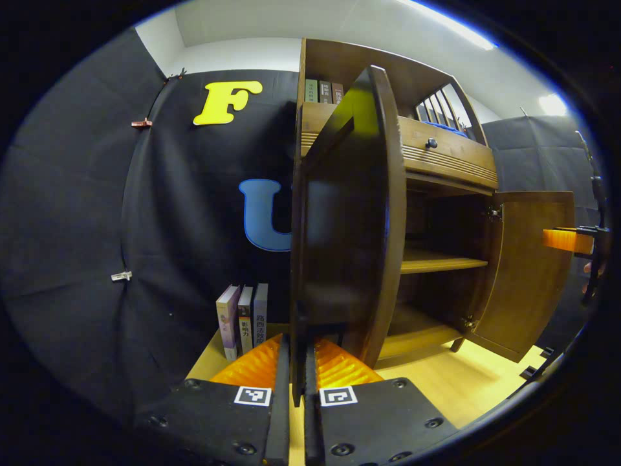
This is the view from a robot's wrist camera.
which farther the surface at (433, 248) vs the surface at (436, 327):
the surface at (433, 248)
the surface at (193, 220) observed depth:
71 cm
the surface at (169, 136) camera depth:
63 cm
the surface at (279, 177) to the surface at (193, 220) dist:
39 cm
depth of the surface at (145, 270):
64 cm
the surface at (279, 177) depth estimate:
78 cm
